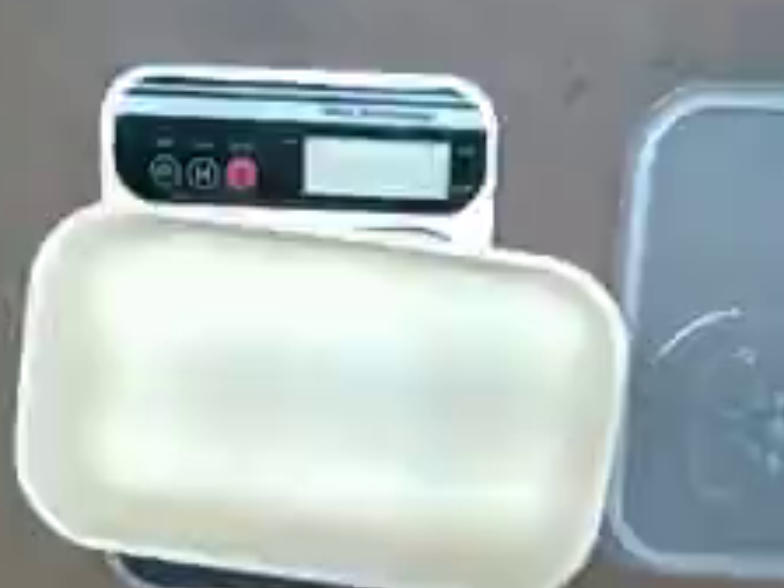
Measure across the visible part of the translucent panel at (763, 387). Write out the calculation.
Real size ≈ 19.5 cm
Edge pixels: (751, 580), (782, 87)
Size in pixels = √((782 − 751)² + (580 − 87)²) = 494 px
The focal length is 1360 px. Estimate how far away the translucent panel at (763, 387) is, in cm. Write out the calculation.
Depth = focal length × real size / size in pixels = 1360 × 19.5 / 494 = 53.7 cm
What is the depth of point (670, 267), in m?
0.527
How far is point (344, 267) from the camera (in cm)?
50.0
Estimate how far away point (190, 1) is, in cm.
51.4
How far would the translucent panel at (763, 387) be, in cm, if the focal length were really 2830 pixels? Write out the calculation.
Depth = focal length × real size / size in pixels = 2830 × 19.5 / 494 = 111.7 cm
